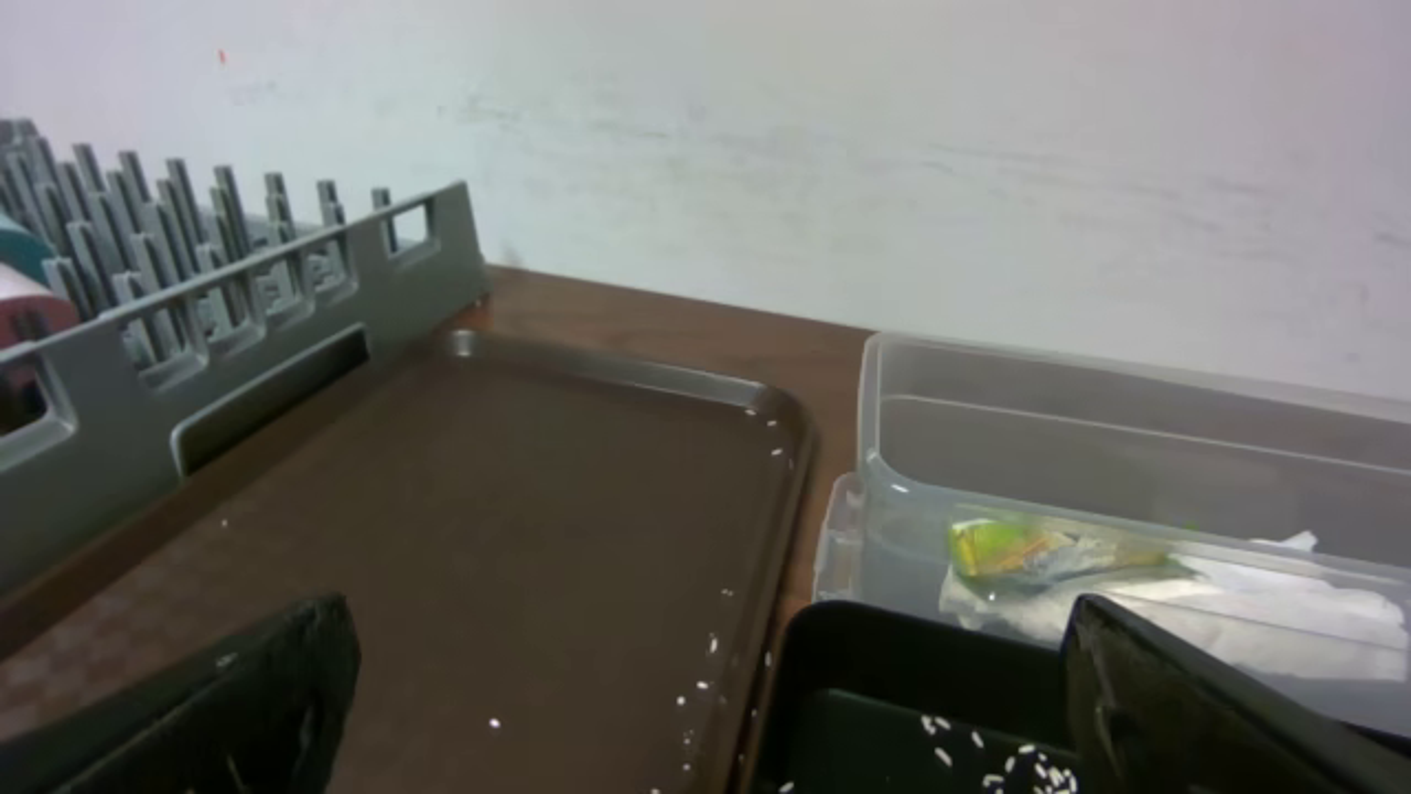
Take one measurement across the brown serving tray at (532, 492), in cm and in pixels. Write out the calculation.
Real size ~ 30.6 cm
Edge pixels: (139, 519), (768, 619)
Size in pixels = sqrt((768 - 139)**2 + (619 - 519)**2) = 637 px
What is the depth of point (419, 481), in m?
0.393
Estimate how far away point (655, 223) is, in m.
0.615
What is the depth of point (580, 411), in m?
0.466
